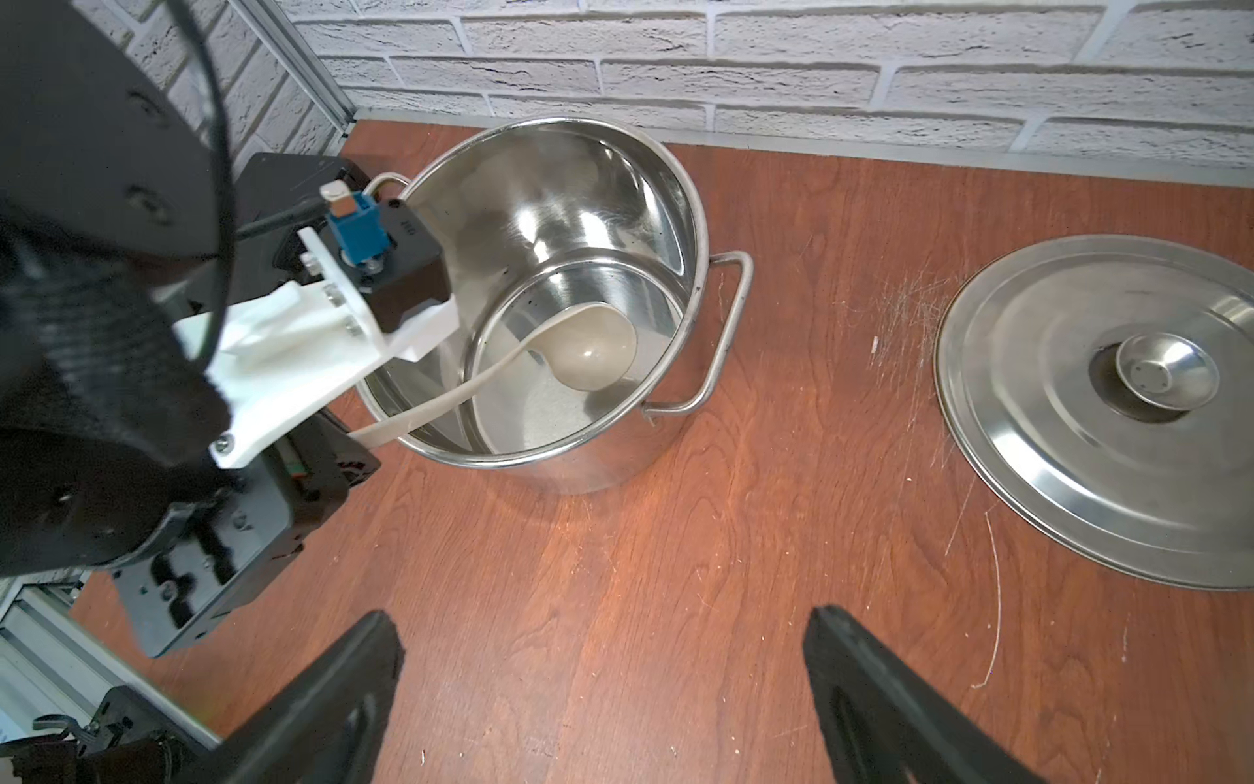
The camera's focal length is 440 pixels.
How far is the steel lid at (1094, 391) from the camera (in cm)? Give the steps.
Actual size ≈ 25.4 cm
Edge pixels: (1094, 235), (1094, 558)
Apparent size = 558 − 235 = 323 px
Distance = focal length × actual size / apparent size = 440 × 25.4 / 323 = 34.6 cm
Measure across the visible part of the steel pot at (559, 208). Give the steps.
Actual size ≈ 25.7 cm
Edge pixels: (515, 474), (606, 122)
Apparent size = √((606 − 515)² + (474 − 122)²) = 364 px
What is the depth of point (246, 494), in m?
0.147
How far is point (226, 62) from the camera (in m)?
0.580
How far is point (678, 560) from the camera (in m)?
0.372
